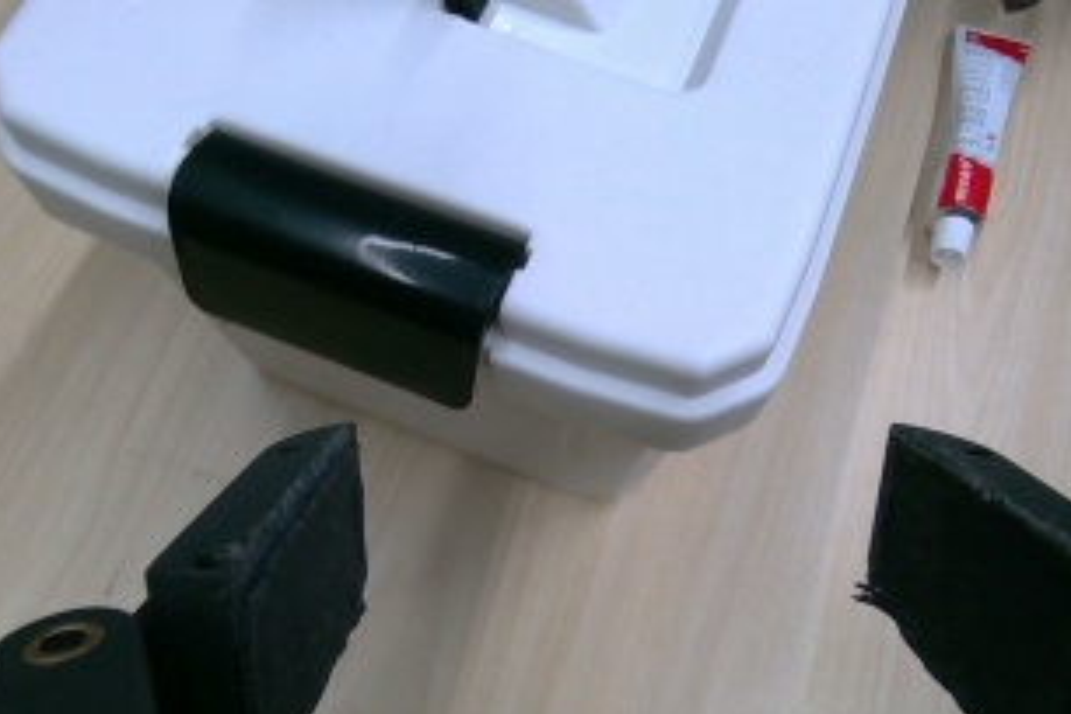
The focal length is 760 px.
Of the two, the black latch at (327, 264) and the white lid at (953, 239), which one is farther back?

white lid

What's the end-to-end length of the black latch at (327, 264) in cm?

6.4

